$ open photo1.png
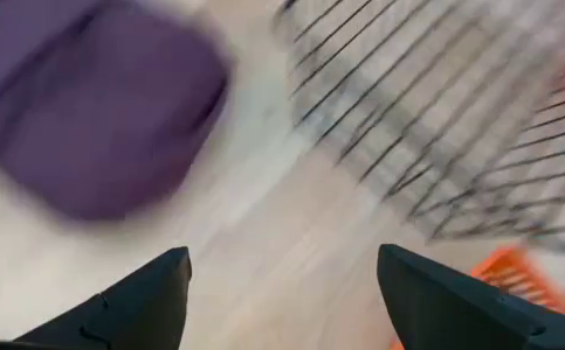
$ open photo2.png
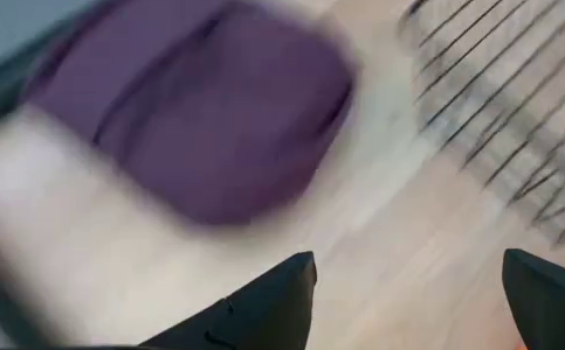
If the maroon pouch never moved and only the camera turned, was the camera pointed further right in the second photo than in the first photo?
no

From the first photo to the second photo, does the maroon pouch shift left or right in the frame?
right

